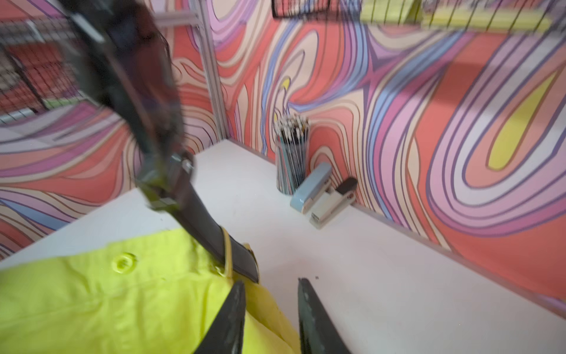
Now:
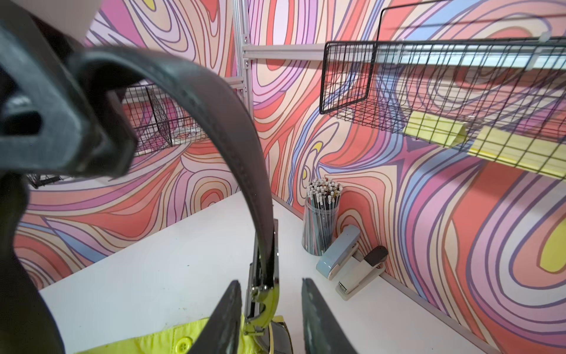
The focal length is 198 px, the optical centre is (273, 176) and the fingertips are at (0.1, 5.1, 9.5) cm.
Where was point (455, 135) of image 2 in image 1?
[409, 5]
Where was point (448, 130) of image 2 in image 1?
[402, 1]
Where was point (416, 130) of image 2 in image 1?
[373, 9]
